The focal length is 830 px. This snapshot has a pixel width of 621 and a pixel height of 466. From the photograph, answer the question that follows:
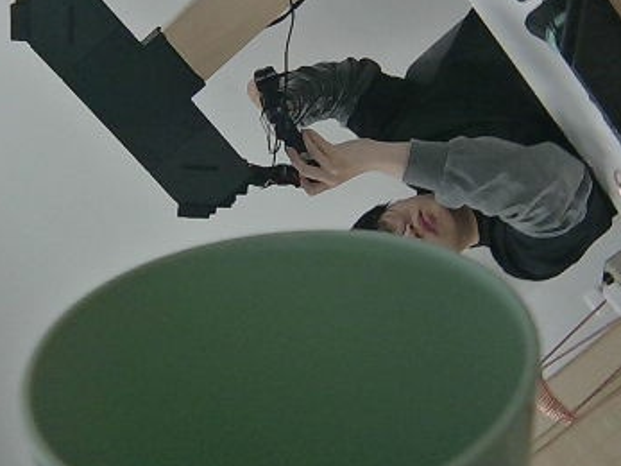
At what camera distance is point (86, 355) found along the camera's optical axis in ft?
0.469

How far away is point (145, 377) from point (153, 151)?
107.4 cm

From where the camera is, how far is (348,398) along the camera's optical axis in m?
0.158

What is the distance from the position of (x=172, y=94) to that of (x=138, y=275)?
1.063m

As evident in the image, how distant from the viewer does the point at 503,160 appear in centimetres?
137.8

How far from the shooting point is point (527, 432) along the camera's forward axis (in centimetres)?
12.0

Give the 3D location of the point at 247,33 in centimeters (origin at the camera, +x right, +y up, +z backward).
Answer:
(-8.9, 28.5, -117.1)

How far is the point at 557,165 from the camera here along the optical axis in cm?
139.5

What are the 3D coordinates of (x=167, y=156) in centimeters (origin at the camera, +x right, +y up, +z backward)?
(-21.0, 11.2, -120.6)

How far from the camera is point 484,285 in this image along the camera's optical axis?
0.140 m

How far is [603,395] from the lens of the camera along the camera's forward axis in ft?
6.865

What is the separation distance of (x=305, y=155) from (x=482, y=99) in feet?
1.300

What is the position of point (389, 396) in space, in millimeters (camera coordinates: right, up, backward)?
(14, -30, -155)

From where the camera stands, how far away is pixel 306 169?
136.1 centimetres

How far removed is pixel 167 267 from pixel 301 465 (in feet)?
0.148

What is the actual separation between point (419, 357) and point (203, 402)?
4.2cm

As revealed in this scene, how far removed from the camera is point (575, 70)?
0.663 meters

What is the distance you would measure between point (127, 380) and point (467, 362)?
60 mm
